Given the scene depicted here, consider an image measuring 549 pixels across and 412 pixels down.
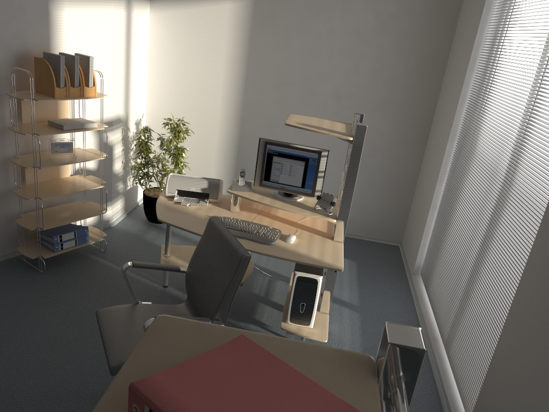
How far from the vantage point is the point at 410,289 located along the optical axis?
435 cm

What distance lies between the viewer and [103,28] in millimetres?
4045

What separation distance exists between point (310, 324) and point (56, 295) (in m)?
1.90

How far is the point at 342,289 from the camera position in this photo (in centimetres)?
420

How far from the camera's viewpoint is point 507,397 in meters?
2.21

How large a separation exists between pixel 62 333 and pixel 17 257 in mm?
1173

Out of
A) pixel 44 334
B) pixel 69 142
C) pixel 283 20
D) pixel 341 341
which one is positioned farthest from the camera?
pixel 283 20

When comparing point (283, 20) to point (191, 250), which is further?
point (283, 20)

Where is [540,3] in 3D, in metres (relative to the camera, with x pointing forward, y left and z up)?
(3.09, -1.73, 1.32)

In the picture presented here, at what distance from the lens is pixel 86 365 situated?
292 centimetres

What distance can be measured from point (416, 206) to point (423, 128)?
799 millimetres

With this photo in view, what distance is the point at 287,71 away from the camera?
15.8ft

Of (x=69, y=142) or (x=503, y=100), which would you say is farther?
(x=69, y=142)

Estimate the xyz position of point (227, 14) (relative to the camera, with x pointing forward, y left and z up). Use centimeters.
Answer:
(472, 47, 190)

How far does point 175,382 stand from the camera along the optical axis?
0.76 meters

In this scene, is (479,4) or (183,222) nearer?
(183,222)

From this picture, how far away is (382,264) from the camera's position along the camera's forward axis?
4773 mm

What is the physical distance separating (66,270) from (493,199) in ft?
10.7

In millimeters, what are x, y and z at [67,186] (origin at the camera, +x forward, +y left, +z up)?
(3913, 1701, 161)

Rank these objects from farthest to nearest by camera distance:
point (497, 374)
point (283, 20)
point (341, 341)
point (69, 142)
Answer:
point (283, 20) → point (69, 142) → point (341, 341) → point (497, 374)

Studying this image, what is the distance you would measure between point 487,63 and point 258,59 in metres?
2.19

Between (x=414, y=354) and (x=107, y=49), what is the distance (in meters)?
4.02

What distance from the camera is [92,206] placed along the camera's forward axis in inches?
166
